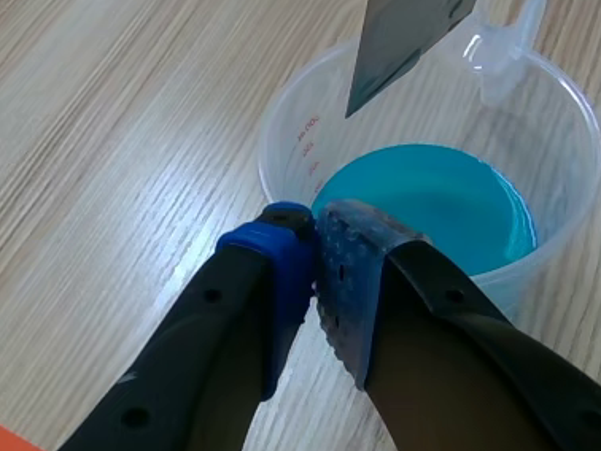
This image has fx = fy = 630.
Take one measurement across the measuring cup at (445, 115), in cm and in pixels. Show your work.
Real size ≈ 9.0 cm
Opposite edges: (320, 56), (596, 187)
Apparent size = √((596 − 320)² + (187 − 56)²) = 306 px
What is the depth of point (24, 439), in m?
0.236
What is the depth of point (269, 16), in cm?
34.2
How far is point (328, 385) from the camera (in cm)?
22.8
